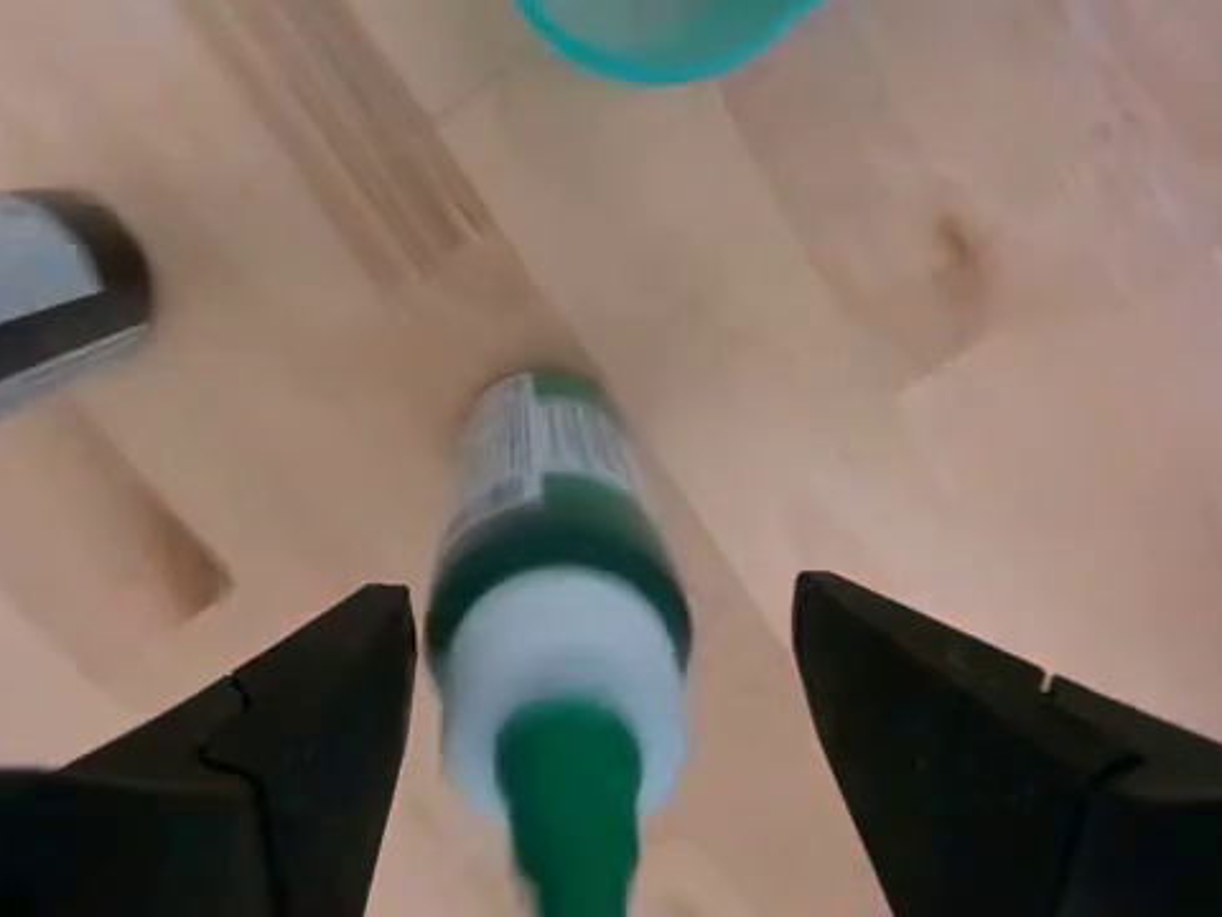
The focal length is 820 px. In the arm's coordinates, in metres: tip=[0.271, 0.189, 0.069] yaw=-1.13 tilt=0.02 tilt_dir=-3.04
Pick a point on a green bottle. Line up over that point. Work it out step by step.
Green bottle: at (558, 574)
Where the gripper would land: (609, 599)
Offset right in the image ~ -0.006 m
Offset up in the image ~ 0.010 m
Image right, in the arm's axes = (cos(yaw), sin(yaw)) = (cos(-1.13), sin(-1.13)) = (0.427, -0.904)
Image up, in the arm's axes = (-sin(yaw), cos(yaw)) = (0.904, 0.427)
Move = offset right * image right + offset up * image up = -0.006 * (0.427, -0.904) + 0.010 * (0.904, 0.427) = (0.006, 0.010) m
Goal = tip + move = (0.271, 0.189) + (0.006, 0.010) = (0.277, 0.199) m
Distance to move = sqrt(0.006**2 + 0.010**2) = 0.012 m
Already lined up (within 0.02 m)? 0.012 < 0.02, so yes
